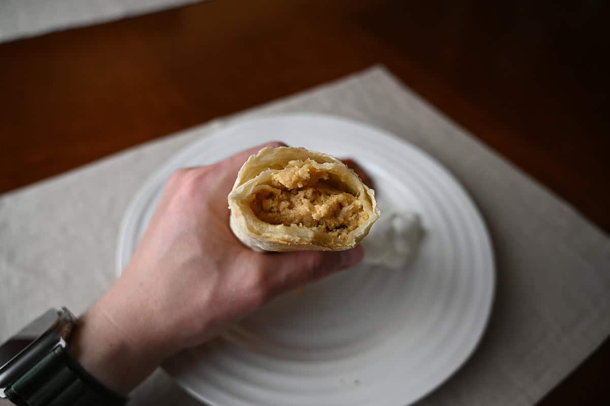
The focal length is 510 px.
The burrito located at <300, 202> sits 21 cm from the camera.
